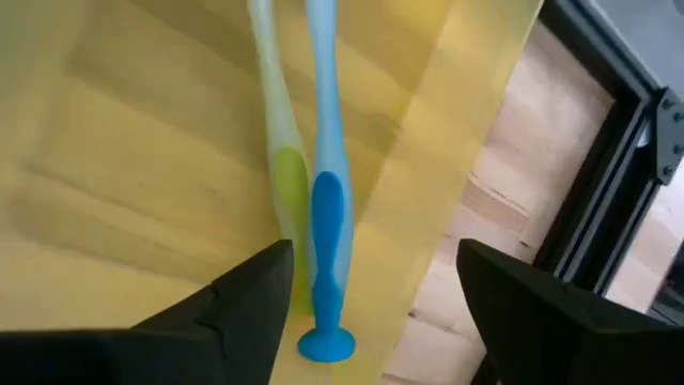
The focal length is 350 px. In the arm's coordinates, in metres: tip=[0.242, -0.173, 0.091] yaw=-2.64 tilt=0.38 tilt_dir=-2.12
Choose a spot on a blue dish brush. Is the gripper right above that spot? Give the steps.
Blue dish brush: at (325, 214)
Where the gripper would land: (327, 210)
Offset right in the picture: about -0.001 m
Offset up in the picture: about -0.002 m
Picture right, in the arm's axes = (cos(yaw), sin(yaw)) = (cos(-2.64), sin(-2.64)) = (-0.877, -0.481)
Picture up, in the arm's axes = (-sin(yaw), cos(yaw)) = (0.481, -0.877)
Move = offset right * picture right + offset up * picture up = -0.001 * (-0.877, -0.481) + (-0.002) * (0.481, -0.877) = (0.000, 0.002) m
Target = tip + move = (0.242, -0.173) + (0.000, 0.002) = (0.242, -0.171) m
Distance to move = sqrt(0.000^2 + 0.002^2) = 0.002 m
Lined up (within 0.02 m)? 0.002 < 0.02, so yes
